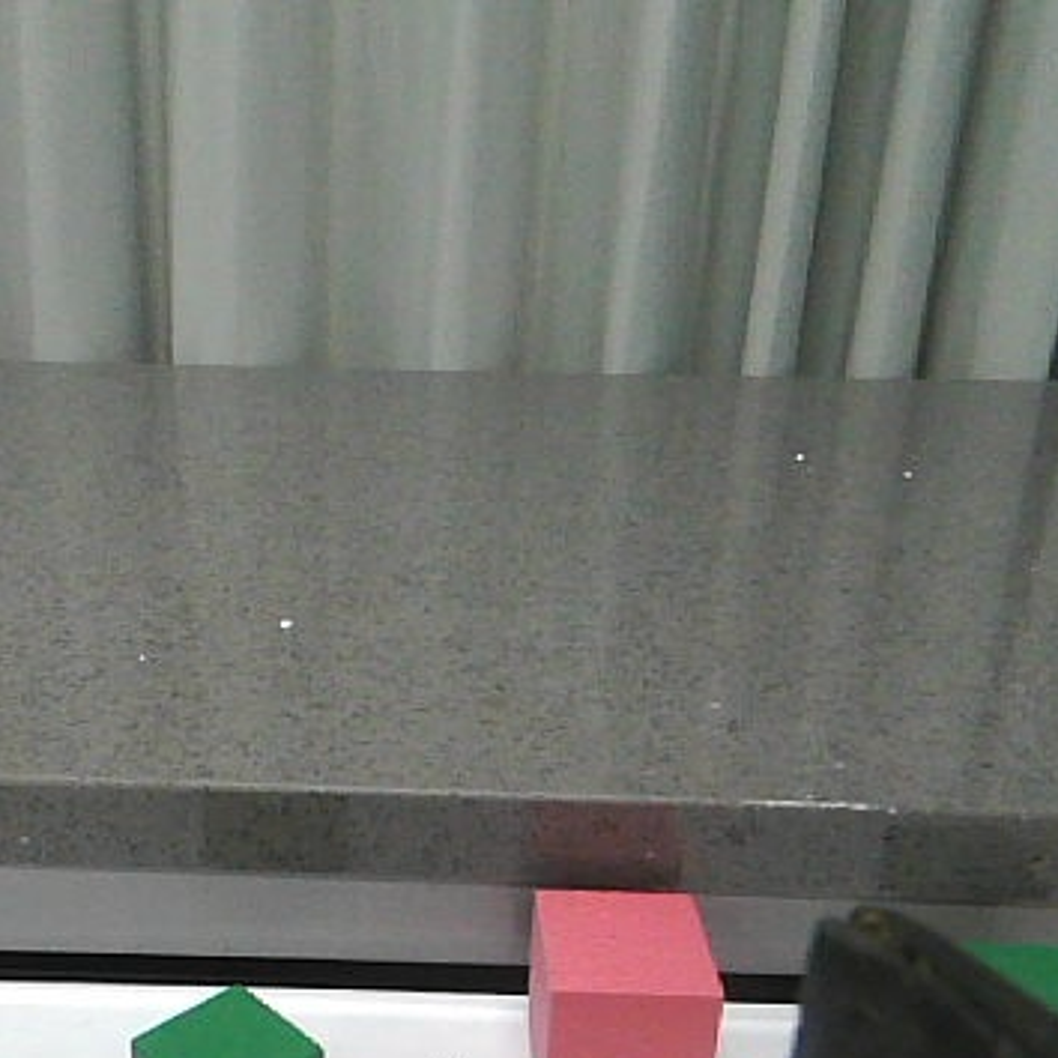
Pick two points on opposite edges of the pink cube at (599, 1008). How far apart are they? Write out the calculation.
Real size: about 6.7 cm
Edges: (530, 1008), (721, 1008)
Size in pixels = 721 - 530 = 191 px
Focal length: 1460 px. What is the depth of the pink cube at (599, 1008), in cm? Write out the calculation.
Depth = focal length * real size / size in pixels = 1460 * 6.7 / 191 = 51.2 cm
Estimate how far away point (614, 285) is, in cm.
111.7
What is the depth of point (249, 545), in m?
0.788
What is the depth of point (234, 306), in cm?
111.5
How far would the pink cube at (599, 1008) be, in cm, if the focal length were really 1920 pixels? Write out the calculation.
Depth = focal length * real size / size in pixels = 1920 * 6.7 / 191 = 67.4 cm
